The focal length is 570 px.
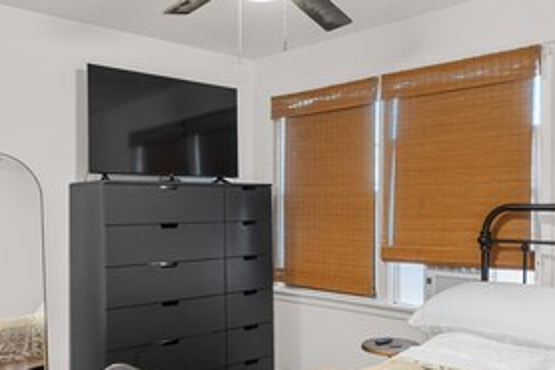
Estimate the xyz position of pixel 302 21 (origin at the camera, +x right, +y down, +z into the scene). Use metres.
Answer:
(0.16, -0.98, 3.48)

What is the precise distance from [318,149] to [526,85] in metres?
1.46

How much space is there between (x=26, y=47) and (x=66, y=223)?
105cm

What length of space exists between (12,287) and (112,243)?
619 mm

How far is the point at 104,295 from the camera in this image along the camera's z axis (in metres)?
3.14

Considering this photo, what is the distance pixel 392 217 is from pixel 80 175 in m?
1.93

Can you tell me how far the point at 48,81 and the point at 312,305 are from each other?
86.9 inches

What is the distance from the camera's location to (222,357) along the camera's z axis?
3655 mm

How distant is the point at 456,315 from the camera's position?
252 centimetres

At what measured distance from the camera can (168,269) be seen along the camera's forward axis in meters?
3.42

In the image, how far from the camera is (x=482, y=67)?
302 centimetres

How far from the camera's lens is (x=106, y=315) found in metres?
3.14

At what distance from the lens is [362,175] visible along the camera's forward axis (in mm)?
3641

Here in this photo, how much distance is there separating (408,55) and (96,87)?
6.08 feet

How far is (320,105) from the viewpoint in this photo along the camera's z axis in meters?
3.89

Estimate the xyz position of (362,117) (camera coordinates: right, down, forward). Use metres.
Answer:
(0.55, -0.43, 3.65)

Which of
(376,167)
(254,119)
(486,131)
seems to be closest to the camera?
(486,131)

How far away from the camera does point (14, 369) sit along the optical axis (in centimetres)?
322

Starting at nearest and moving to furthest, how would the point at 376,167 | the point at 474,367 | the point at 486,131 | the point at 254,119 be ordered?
the point at 474,367, the point at 486,131, the point at 376,167, the point at 254,119

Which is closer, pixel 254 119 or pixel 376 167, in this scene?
pixel 376 167

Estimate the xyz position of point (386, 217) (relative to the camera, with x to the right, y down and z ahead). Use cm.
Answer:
(67, 20, 350)

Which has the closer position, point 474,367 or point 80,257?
point 474,367

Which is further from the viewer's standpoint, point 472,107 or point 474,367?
point 472,107
